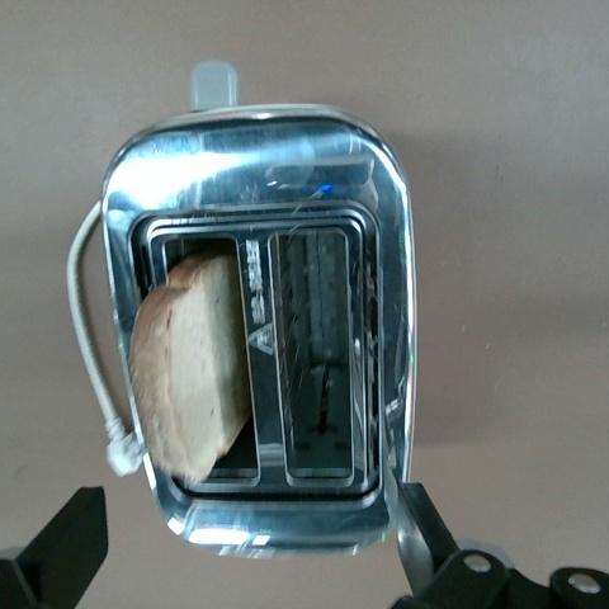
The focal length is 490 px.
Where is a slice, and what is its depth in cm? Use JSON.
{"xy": [187, 348], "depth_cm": 22.9}
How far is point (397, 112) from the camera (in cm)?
38.0
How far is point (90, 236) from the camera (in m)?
0.434
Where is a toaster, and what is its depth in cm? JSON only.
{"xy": [291, 187], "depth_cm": 22.2}
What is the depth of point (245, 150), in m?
0.220
